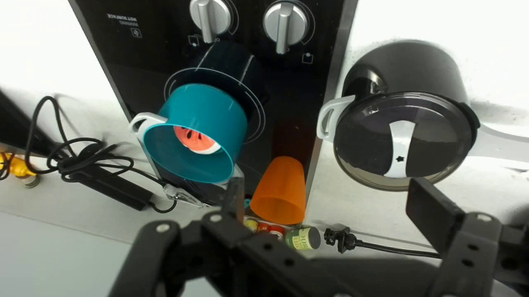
Is the pixel column number of the round dark lid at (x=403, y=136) higher than that of the image's centre column?
Yes
Is the sign of range_to(the orange cup) minus range_to(the round dark lid) positive or negative?
Positive
After rotating the picture a whole turn, is the round dark lid on the left or right of the orange cup?
Right
Would `dist(the orange cup) > dist(the round dark lid)` evaluate to true, with dist measured from the camera?
Yes
